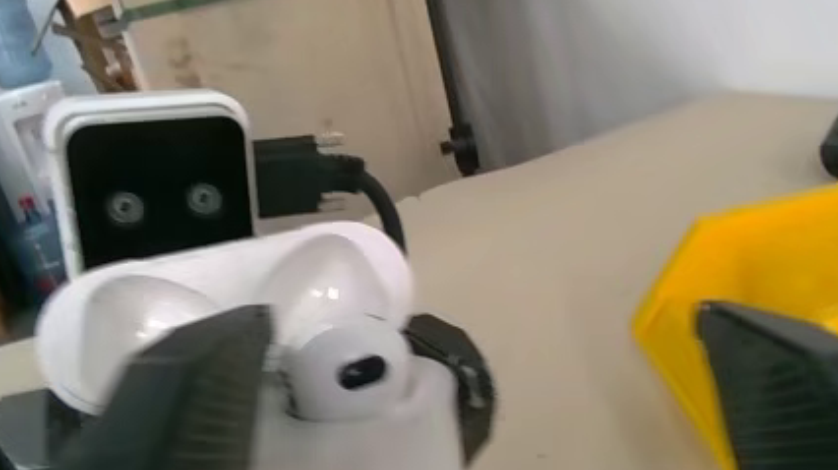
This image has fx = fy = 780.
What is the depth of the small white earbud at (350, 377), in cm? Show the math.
Real size ≈ 1.4 cm
Edges: (337, 322), (361, 419)
Size in pixels = sqrt((361 - 337)^2 + (419 - 322)^2) = 100 px
Distance from the camera = focal length * real size / size in pixels = 780 * 1.4 / 100 = 10.9 cm
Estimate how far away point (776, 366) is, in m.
0.08
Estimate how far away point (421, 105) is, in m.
1.12
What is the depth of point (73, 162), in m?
0.17
